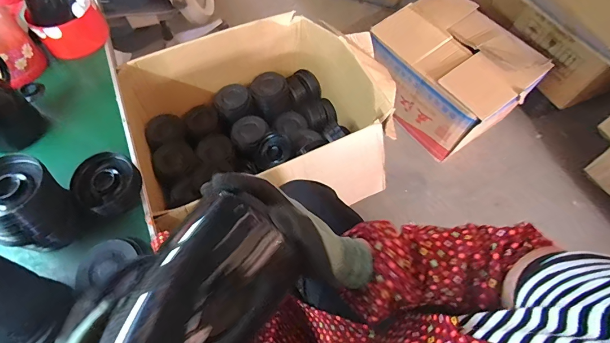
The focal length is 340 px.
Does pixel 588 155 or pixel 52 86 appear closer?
pixel 52 86

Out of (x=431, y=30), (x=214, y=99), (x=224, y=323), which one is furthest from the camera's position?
(x=431, y=30)

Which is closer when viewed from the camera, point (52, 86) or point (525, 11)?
point (52, 86)

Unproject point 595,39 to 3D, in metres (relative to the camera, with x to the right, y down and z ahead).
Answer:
(0.964, -0.445, 1.230)

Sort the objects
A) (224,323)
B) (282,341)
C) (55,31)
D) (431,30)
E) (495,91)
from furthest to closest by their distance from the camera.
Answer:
(431,30) → (495,91) → (55,31) → (282,341) → (224,323)

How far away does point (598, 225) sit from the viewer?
1.550 m

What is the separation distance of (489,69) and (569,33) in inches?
11.51

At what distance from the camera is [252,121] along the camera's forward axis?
109.8cm

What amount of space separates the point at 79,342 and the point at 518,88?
155.7 centimetres

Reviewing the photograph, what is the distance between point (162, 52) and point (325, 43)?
19.23 inches

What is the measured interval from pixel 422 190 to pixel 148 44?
1.475m

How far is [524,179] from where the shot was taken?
1.643m

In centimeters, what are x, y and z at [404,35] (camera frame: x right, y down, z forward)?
(46.4, -64.6, 164.6)

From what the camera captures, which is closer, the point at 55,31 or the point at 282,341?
the point at 282,341

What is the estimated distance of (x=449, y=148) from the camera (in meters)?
1.536

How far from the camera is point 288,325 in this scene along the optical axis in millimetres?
581

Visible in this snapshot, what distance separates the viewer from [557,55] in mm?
1606

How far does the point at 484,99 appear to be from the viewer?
137.8cm

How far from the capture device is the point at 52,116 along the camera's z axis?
0.775m

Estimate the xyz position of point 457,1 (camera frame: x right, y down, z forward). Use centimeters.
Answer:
(68.4, -77.8, 159.7)

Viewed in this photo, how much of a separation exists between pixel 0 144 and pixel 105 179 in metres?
0.268

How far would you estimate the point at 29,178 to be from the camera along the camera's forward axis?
540mm

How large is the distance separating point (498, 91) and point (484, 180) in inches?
17.08
